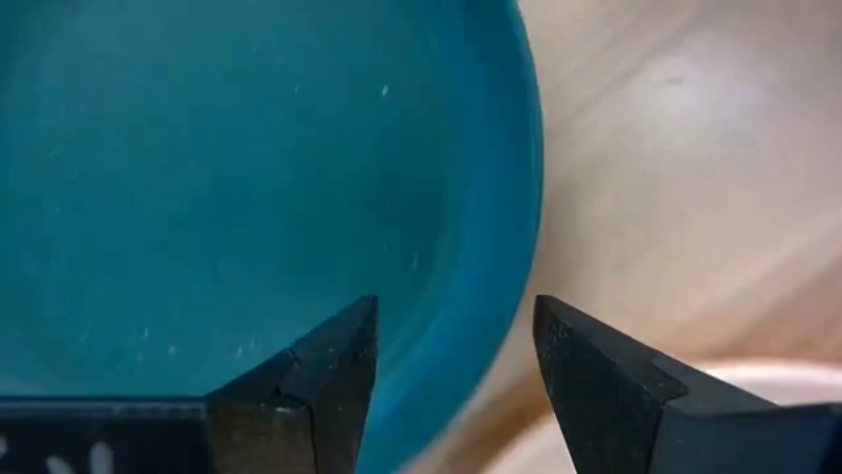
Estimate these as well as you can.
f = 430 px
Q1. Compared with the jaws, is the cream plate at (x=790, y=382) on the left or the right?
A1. right

